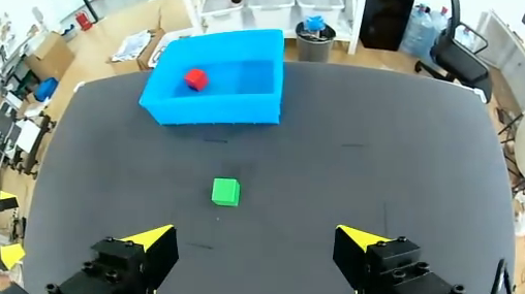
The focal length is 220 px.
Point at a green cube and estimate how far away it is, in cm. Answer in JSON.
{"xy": [224, 192], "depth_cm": 26.9}
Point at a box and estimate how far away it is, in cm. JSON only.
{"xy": [209, 107], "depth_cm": 30.9}
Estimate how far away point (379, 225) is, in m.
0.26
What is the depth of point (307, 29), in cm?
118.6
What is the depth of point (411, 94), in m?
0.35
